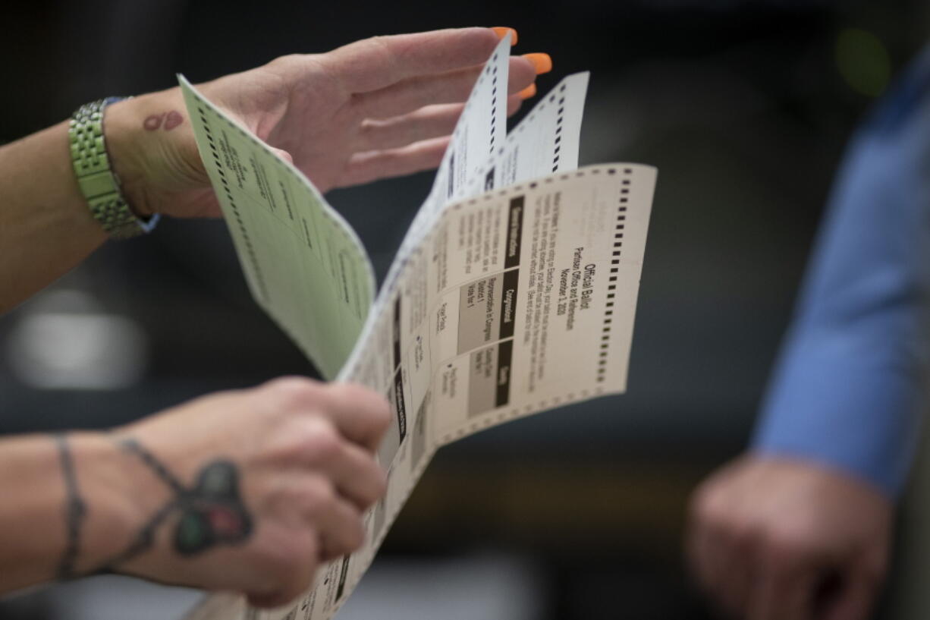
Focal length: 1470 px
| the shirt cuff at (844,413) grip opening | 10.7 cm |
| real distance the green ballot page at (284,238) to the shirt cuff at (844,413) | 55.0 cm |
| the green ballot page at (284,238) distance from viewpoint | 60.6 cm |
